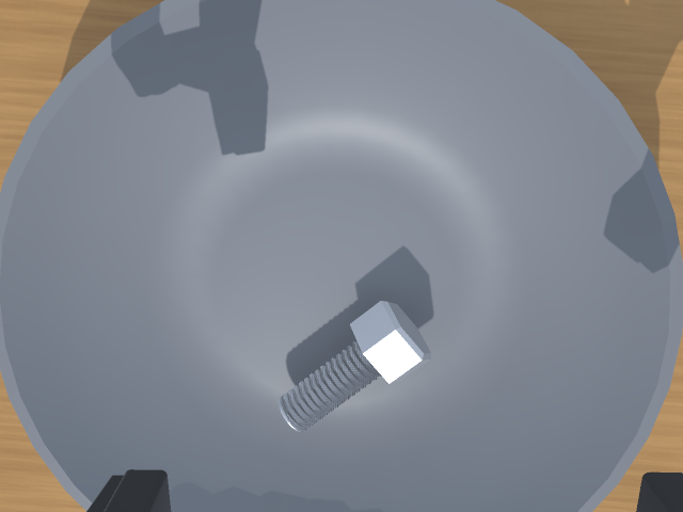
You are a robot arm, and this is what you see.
range to the bowl seen at column 313, row 211: 15.8 cm
estimated depth of the bolt seen at column 354, row 368: 15.6 cm
depth gap the surface at column 98, row 294 vs the surface at column 197, row 70: 2.1 cm
foreground pick, the surface at column 316, row 255 vs the surface at column 541, row 48: the surface at column 541, row 48
the surface at column 331, row 294 camera range: 16.5 cm
the surface at column 167, row 467 depth: 16.4 cm
